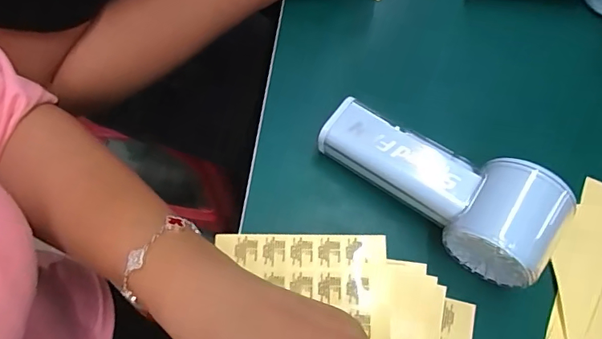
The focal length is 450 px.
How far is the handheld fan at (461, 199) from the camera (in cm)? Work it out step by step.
Edges: (322, 127), (555, 245)
Physical size ≈ 16.1 cm
Size in pixels = sqrt((555 - 322)^2 + (245 - 127)^2) = 261 px
Distance from the camera = focal length * physical size / size in pixels = 450 * 16.1 / 261 = 27.8 cm
